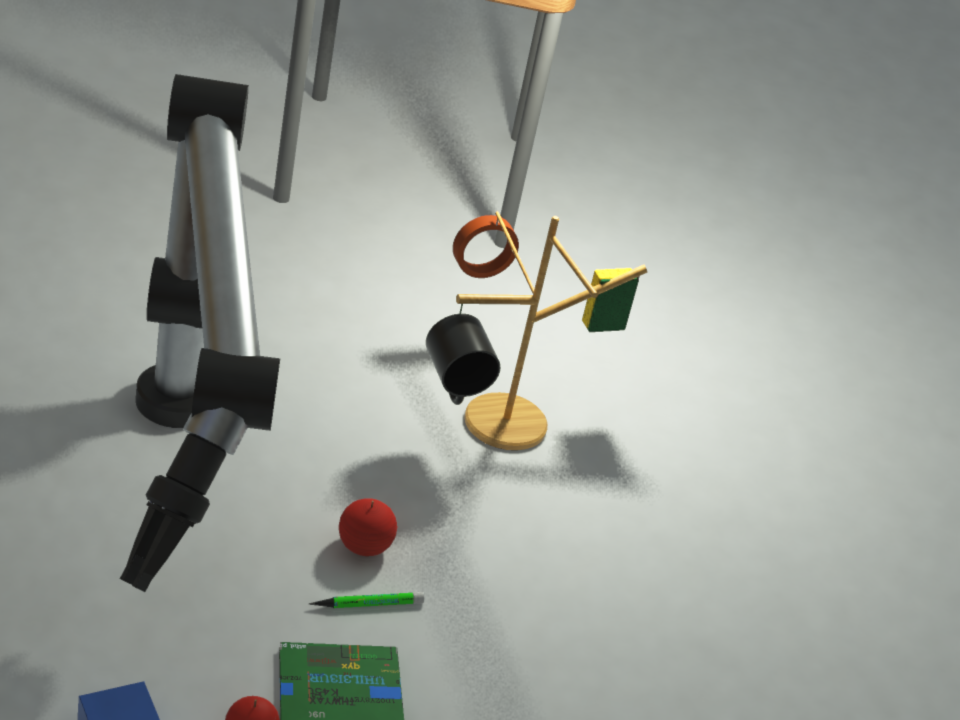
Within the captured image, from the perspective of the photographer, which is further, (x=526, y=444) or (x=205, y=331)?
(x=526, y=444)

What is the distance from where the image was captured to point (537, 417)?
2.41 m

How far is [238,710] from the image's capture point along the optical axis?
1827mm

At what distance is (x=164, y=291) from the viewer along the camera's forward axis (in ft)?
7.07

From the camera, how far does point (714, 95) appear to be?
3413mm

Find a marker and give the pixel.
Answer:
(372, 600)

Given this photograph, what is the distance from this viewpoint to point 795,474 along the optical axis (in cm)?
243.7

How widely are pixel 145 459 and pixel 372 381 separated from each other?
1.244ft

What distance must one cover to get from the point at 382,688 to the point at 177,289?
0.59 m

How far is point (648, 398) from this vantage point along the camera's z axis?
252.2 cm

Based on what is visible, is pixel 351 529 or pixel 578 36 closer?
pixel 351 529

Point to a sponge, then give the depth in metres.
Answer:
(609, 303), 2.327 metres

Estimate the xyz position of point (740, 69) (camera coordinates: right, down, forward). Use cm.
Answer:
(55.6, -62.0, 353.8)

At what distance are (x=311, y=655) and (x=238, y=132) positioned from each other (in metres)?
0.66

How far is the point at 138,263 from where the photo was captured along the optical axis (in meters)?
2.56

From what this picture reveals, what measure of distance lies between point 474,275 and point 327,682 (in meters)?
0.73

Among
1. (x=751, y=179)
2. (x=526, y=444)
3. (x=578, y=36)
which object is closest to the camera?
(x=526, y=444)

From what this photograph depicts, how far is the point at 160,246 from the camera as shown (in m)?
2.61

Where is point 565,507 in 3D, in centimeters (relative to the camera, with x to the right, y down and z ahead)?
(11.8, 20.3, 228.3)
